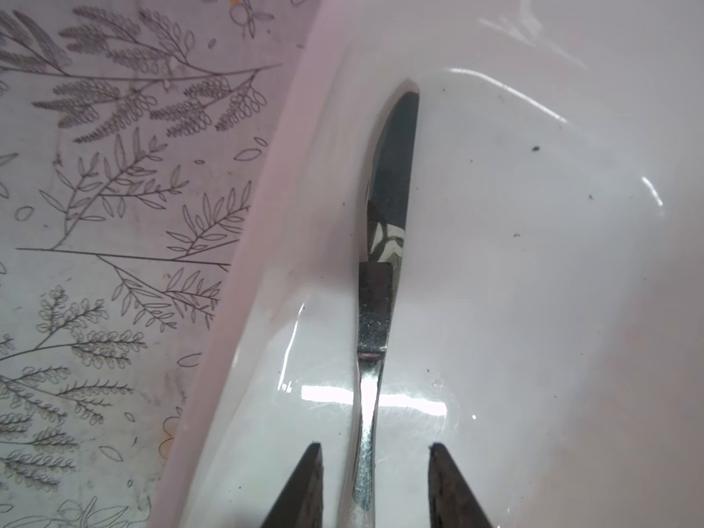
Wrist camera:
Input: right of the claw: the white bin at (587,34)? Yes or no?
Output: Yes.
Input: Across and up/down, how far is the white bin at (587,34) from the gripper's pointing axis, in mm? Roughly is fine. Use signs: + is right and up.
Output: 78, 105
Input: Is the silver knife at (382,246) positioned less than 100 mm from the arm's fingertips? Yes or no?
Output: Yes.
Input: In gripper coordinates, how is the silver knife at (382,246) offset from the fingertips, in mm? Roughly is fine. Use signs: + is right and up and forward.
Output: 3, 38, 56
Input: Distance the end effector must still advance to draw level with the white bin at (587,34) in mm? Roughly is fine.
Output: 82
